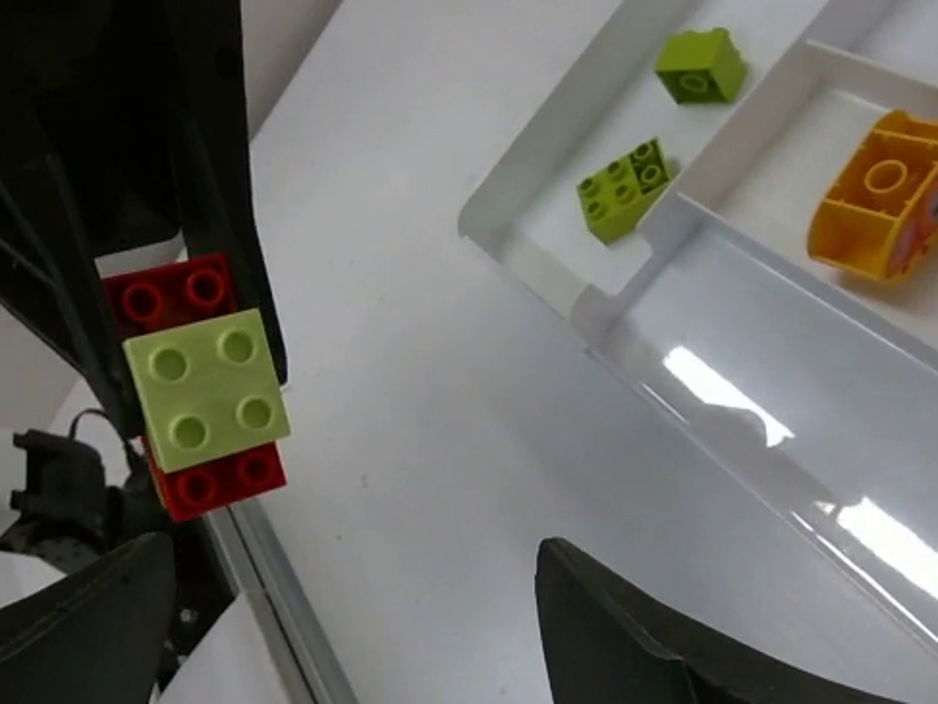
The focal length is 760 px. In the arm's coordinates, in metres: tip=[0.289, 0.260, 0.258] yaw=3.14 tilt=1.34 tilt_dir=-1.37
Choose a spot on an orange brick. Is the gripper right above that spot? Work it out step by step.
Orange brick: pixel (896, 180)
Where the gripper would land: (747, 663)
Error right in the image: about 0.098 m
Error up in the image: about 0.167 m
Image right, in the arm's axes = (cos(yaw), sin(yaw)) = (cos(3.14), sin(3.14)) = (-1.000, 0.002)
Image up, in the arm's axes = (-sin(yaw), cos(yaw)) = (-0.002, -1.000)
Move = error right * image right + error up * image up = 0.098 * (-1.000, 0.002) + 0.167 * (-0.002, -1.000) = (-0.098, -0.167) m
Goal = tip + move = (0.289, 0.260) + (-0.098, -0.167) = (0.191, 0.093) m
Length of the move = sqrt((-0.098)^2 + (-0.167)^2) = 0.194 m
Lined up (within 0.02 m)? 0.194 >= 0.02, so no
